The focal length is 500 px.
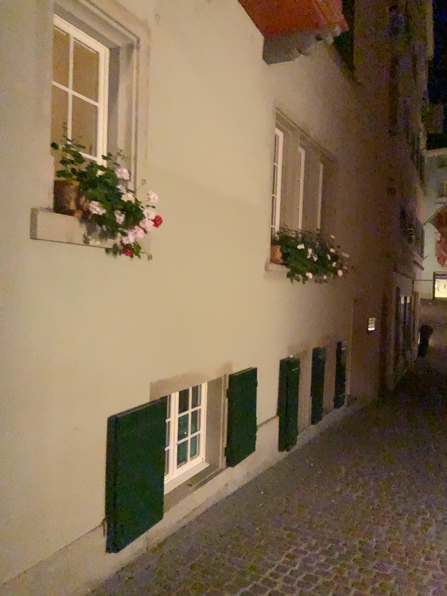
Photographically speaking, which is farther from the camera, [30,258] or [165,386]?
[165,386]

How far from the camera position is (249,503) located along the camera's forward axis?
4.22 meters

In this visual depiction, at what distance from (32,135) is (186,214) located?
60.2 inches

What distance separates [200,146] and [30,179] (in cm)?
179

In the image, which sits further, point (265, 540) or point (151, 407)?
point (265, 540)

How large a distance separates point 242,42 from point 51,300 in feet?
10.3

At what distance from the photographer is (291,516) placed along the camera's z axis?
3.98 metres

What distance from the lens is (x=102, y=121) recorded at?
124 inches

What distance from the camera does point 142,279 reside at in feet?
10.9

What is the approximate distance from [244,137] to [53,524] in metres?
3.50

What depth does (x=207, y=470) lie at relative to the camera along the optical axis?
445 cm

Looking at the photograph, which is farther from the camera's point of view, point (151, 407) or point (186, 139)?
point (186, 139)

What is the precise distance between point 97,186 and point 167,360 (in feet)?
5.08

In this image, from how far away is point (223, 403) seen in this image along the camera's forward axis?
4551 mm

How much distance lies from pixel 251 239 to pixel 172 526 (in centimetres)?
260

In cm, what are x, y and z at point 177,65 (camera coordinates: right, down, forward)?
(-33, -162, 355)

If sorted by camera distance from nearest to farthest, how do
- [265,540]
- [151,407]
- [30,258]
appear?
[30,258], [151,407], [265,540]

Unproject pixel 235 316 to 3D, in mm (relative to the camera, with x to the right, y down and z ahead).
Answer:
(116, 232, 4586)

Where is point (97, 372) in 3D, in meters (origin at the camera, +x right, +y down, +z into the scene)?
(-0.74, 0.48, 2.94)

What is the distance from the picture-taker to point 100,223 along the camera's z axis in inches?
106

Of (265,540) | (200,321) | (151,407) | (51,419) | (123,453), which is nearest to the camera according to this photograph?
(51,419)

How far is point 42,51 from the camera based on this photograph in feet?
8.10

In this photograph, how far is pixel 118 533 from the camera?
3045 millimetres
